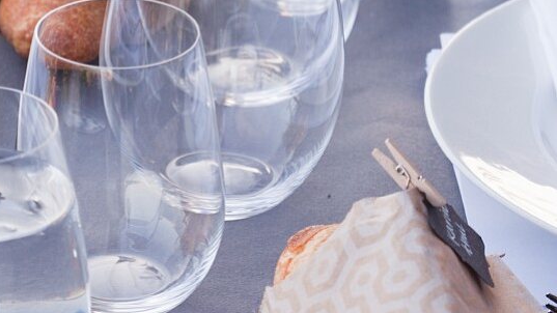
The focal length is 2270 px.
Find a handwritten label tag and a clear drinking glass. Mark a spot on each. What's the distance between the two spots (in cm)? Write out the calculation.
Handwritten label tag: pixel (461, 238), depth ≈ 79.9 cm
Clear drinking glass: pixel (246, 4), depth ≈ 88.1 cm
Gap in the image plane ≈ 10.9 cm
Depth gap = 88.1 - 79.9 = 8.2 cm
Straight-line distance = √(gap in the image plane² + depth gap²) = √(10.9² + 8.2²) = 13.6 cm
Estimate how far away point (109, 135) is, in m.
0.811
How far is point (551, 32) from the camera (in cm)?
98.6
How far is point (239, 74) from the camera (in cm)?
88.6
